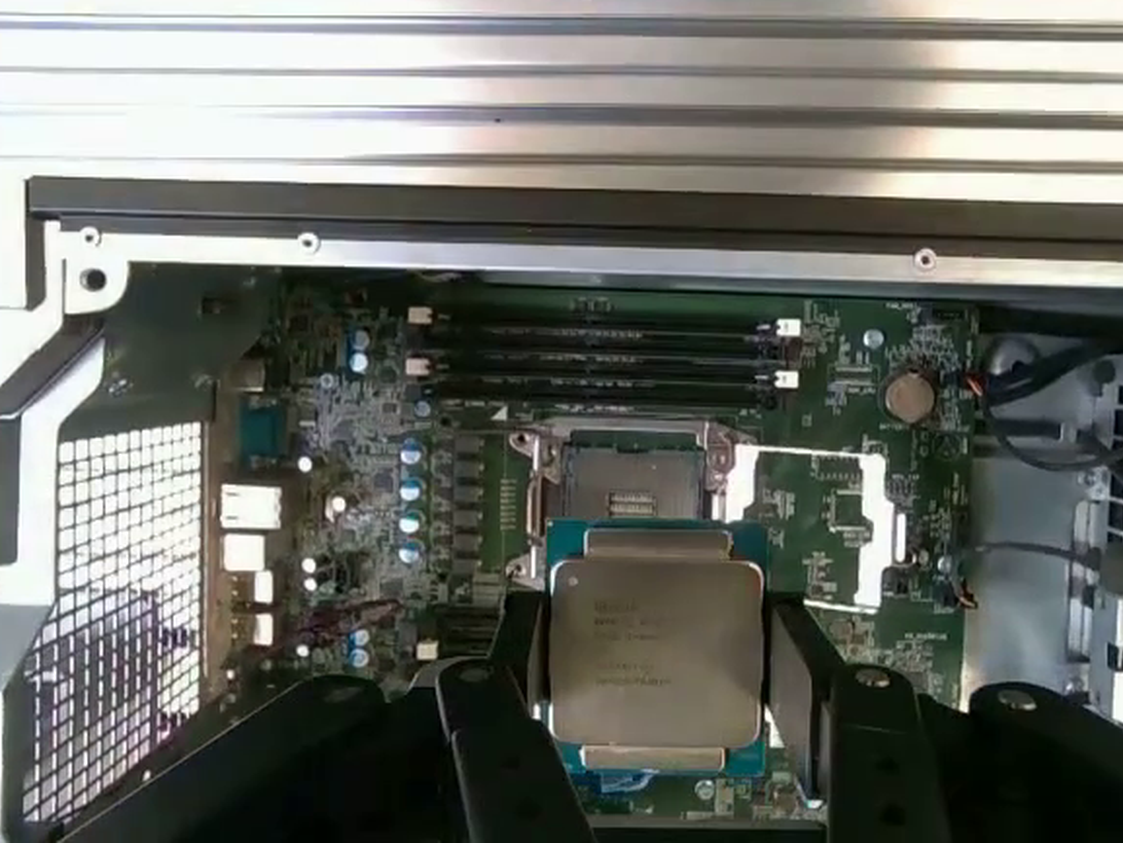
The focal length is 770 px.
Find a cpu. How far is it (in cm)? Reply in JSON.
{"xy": [656, 653], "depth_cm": 15.5}
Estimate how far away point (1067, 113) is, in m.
0.165
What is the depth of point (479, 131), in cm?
16.9
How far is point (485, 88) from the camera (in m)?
0.167
